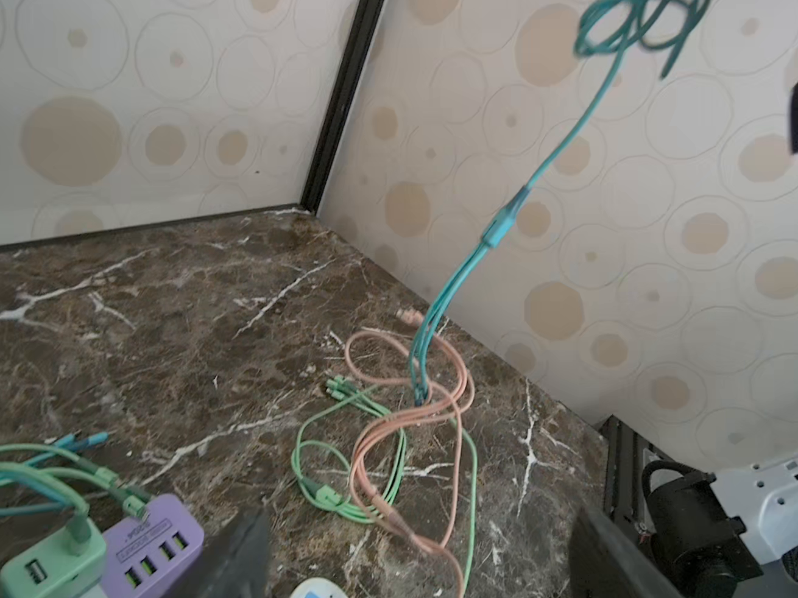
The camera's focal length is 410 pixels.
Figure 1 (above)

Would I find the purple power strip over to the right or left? left
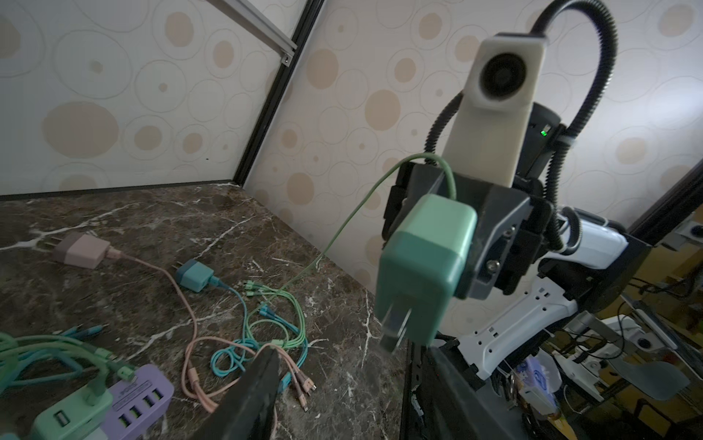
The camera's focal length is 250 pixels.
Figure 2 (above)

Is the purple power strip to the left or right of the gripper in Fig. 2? left
